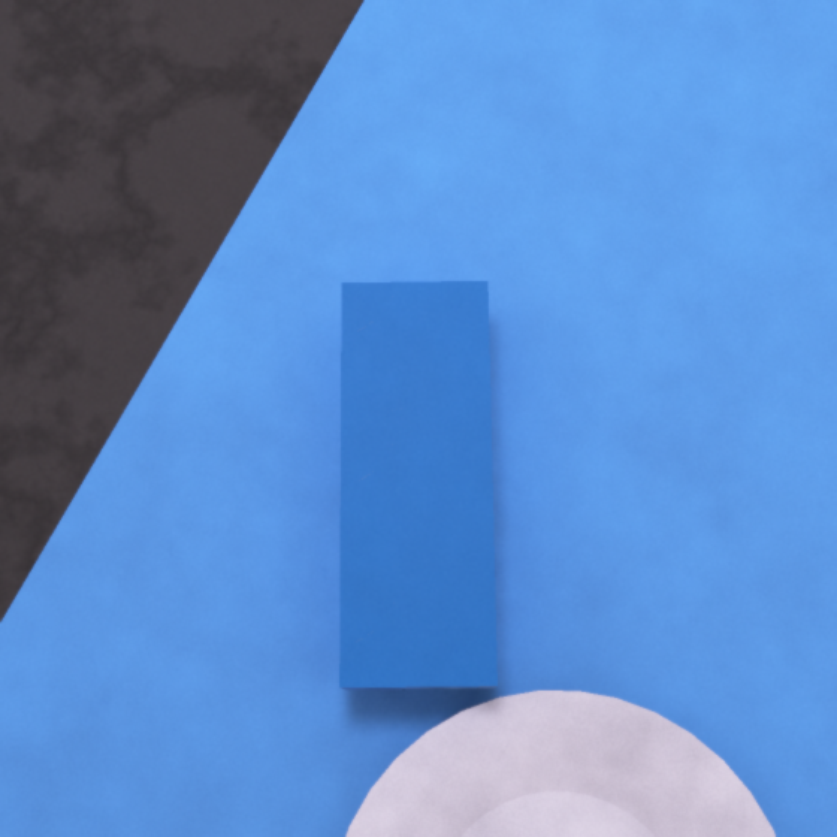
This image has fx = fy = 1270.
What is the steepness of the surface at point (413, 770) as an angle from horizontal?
Roughly 11°
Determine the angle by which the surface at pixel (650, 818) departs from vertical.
Roughly 67°
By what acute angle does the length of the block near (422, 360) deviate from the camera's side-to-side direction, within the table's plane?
Roughly 89°
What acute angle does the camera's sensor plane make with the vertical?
Roughly 77°
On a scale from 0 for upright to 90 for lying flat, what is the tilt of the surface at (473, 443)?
Roughly 90°
